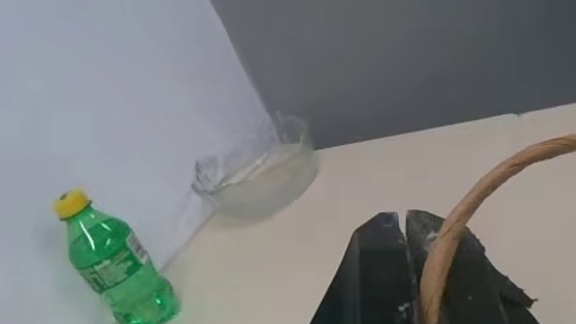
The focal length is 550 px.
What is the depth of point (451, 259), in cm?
7.2
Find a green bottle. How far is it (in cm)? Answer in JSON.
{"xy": [108, 254], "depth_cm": 51.1}
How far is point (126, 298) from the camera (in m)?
0.533
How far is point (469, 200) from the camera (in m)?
0.088
